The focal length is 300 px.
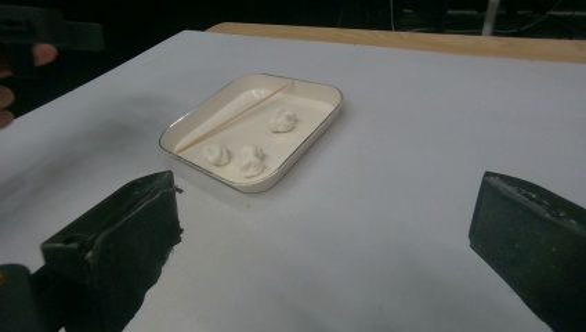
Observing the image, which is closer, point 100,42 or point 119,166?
point 100,42

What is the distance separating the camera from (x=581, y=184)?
0.19 m

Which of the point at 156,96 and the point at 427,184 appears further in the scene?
the point at 156,96

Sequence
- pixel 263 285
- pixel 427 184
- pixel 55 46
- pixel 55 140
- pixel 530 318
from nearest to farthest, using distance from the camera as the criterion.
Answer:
pixel 530 318
pixel 263 285
pixel 427 184
pixel 55 46
pixel 55 140

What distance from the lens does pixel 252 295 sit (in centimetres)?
18.4

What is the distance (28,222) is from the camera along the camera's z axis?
279mm

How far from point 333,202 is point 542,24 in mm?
1947

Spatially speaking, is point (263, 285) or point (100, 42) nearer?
point (263, 285)

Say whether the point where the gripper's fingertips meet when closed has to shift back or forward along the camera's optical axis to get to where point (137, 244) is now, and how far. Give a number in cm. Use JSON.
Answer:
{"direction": "back", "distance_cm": 4.5}

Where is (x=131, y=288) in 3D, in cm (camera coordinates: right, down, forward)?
(-3.5, 2.7, 6.6)

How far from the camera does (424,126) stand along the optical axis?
0.26 meters

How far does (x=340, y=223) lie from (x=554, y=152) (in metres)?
0.16

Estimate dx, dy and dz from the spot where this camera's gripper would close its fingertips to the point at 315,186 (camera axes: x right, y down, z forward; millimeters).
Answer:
(10, 10, 126)

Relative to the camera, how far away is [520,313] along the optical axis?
0.15 metres

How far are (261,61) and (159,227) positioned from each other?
1.302 feet

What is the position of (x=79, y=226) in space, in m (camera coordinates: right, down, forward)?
(-0.044, 0.012, 0.061)

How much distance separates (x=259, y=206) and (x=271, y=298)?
0.07 meters

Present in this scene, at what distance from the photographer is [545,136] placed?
0.747ft

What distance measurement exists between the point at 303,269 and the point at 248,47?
400 mm

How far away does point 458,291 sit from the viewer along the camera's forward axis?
6.39 inches

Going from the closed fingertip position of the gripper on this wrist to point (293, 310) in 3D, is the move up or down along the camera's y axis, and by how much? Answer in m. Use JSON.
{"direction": "down", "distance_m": 0.077}

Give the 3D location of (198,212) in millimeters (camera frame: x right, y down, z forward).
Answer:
(-76, 38, 244)

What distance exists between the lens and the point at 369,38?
464 millimetres

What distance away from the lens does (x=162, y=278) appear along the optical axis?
20.6 centimetres

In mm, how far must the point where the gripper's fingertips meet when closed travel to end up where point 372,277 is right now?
96

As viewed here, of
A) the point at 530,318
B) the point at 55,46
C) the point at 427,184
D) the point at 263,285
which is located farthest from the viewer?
the point at 55,46

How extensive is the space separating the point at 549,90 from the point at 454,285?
0.22 metres
